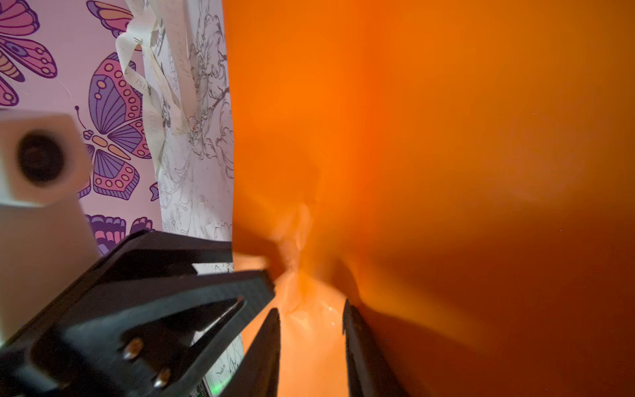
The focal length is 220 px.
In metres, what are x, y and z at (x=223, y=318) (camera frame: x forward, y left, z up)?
(0.109, 0.043, -0.057)

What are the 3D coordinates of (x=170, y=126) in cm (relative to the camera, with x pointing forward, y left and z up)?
(31.2, 19.7, 8.7)

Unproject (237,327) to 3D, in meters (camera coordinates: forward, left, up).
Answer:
(0.107, 0.035, -0.060)

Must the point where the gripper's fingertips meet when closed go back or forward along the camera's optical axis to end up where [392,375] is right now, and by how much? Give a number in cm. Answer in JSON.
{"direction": "back", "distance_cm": 3.3}

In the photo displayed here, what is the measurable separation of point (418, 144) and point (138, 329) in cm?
13.2

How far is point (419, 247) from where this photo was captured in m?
0.07

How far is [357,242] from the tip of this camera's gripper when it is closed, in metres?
0.04

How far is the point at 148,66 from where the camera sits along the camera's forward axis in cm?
36.5

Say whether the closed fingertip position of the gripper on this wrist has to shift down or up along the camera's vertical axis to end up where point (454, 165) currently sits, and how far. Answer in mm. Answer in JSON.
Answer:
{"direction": "up", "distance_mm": 57}

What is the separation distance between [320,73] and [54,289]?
0.486 ft

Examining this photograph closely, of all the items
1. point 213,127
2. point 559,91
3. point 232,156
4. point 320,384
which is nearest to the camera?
point 559,91

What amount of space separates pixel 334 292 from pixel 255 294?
3.6 cm

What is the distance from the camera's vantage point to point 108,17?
398 millimetres

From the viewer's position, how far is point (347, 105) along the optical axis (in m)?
0.07

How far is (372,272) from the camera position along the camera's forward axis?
0.281 ft

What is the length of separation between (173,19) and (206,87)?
0.11m

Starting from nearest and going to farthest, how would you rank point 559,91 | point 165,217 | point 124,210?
point 559,91
point 165,217
point 124,210

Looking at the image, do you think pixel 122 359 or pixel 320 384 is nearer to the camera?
pixel 122 359

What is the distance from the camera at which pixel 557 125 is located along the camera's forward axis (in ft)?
0.15

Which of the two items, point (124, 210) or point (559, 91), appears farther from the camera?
point (124, 210)

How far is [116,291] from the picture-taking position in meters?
0.09

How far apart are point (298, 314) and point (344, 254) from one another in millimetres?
48

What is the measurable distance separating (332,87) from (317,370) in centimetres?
13.0

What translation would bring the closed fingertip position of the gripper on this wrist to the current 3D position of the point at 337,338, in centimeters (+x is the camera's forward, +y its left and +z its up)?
(1.3, -1.4, -1.5)

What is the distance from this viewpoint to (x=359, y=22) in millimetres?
66

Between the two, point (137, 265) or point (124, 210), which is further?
point (124, 210)

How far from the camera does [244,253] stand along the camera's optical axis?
120mm
